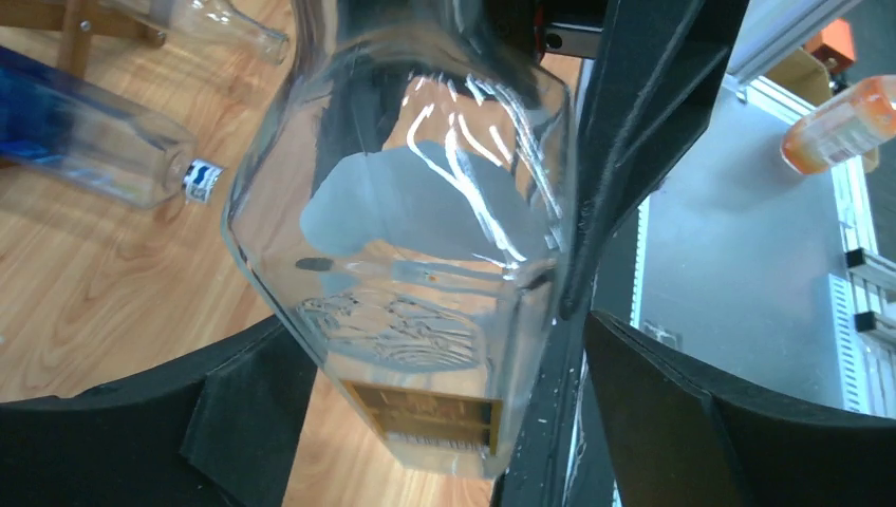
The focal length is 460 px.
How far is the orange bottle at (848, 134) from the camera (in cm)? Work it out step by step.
True size ≈ 9.4 cm
Edge pixels: (829, 100), (860, 155)
Size in pixels = √((860 - 829)² + (155 - 100)²) = 63 px
Depth = focal length · true size / size in pixels = 460 · 9.4 / 63 = 68.6 cm
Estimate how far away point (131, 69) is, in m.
0.436
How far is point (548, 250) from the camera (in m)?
0.076
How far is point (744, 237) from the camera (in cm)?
65.3
